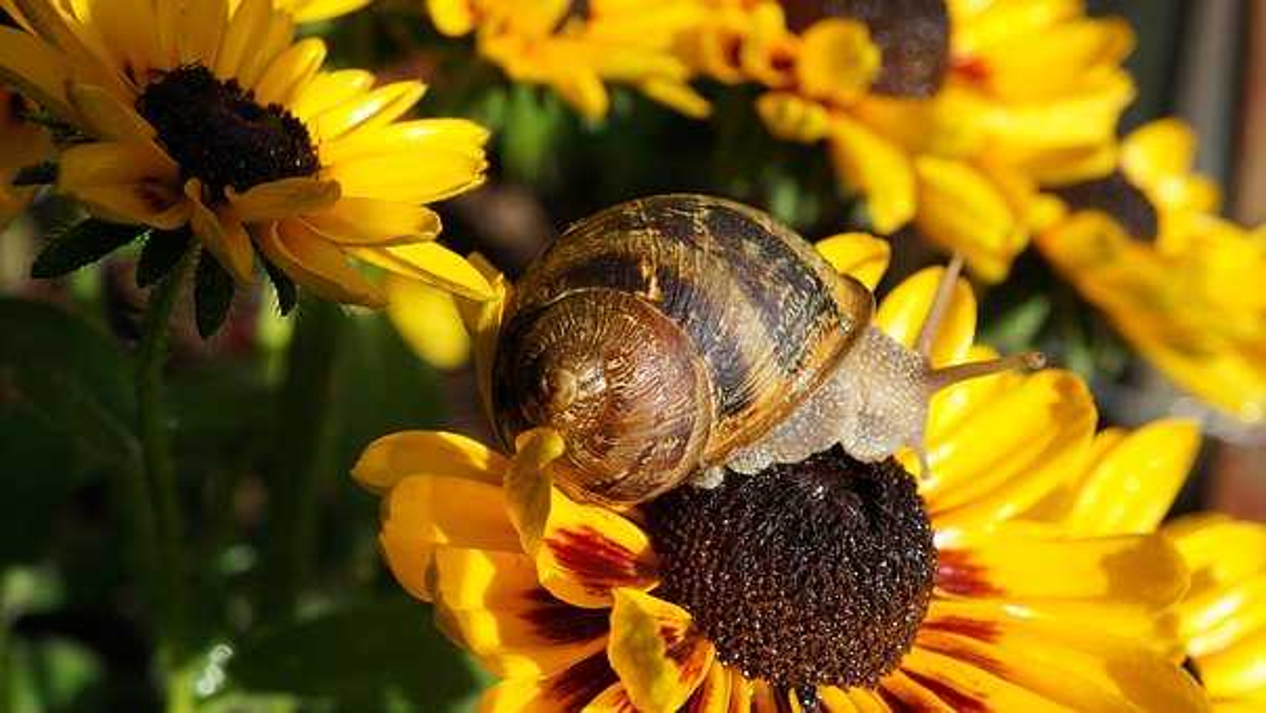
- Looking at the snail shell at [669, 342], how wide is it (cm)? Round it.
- About 3 cm
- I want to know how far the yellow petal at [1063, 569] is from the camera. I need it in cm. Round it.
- About 26 cm
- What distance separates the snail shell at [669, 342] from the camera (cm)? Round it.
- About 24 cm
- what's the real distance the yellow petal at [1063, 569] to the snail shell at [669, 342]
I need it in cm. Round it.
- About 4 cm
